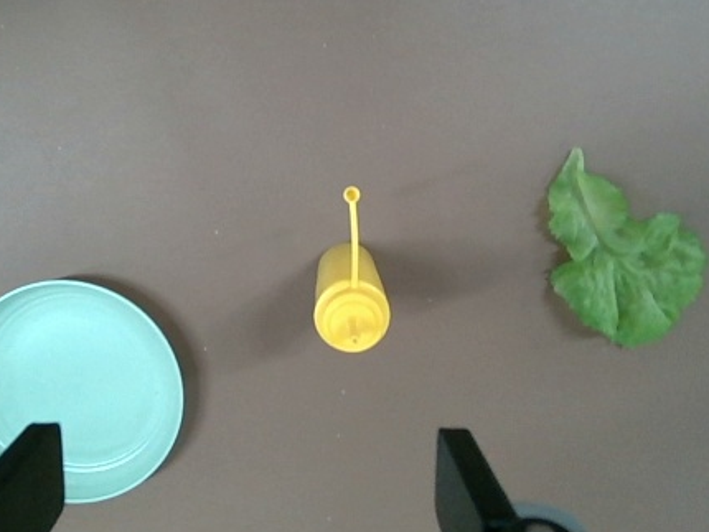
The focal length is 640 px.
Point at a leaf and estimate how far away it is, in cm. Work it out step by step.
Pixel: (632, 274)
Opposite edges: (551, 215), (684, 307)
Size in the image = √((684 − 551)² + (307 − 215)²) = 162 px
Actual size ≈ 13.7 cm
Distance from the camera = focal length × actual size / size in the image = 640 × 13.7 / 162 = 54.1 cm
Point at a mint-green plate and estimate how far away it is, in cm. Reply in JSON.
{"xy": [68, 354], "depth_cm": 55.7}
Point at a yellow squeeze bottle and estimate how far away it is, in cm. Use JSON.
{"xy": [353, 315], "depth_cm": 39.0}
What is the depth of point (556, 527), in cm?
10.5
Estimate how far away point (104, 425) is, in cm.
56.4
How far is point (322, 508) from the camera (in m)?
0.571
